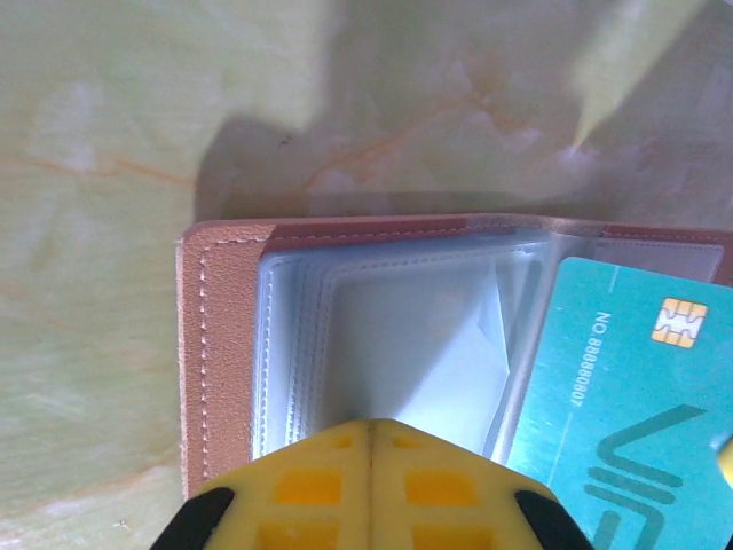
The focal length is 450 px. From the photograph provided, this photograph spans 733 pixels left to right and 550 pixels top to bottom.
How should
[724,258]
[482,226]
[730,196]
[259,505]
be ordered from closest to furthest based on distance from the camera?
[259,505], [482,226], [724,258], [730,196]

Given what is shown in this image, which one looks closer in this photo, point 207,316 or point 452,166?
point 207,316

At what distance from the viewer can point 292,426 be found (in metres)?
0.086

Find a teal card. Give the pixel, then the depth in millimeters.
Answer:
(624, 391), 104 millimeters

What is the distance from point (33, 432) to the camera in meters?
0.073

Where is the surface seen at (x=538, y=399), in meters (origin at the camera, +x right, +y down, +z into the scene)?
(0.044, 0.032, 0.116)

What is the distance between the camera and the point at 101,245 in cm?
6.8

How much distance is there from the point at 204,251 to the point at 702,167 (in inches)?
6.19

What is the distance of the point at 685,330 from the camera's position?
0.311 ft

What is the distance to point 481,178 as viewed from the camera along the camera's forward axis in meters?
0.100

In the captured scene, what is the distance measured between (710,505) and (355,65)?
0.121 metres

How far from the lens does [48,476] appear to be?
7.8cm

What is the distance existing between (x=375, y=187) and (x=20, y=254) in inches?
2.28

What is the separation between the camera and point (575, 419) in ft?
0.368

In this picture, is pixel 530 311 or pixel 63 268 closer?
pixel 63 268

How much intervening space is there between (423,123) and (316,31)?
0.027 meters

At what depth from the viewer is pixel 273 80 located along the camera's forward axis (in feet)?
0.232

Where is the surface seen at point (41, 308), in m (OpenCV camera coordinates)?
(-0.049, 0.005, 0.067)
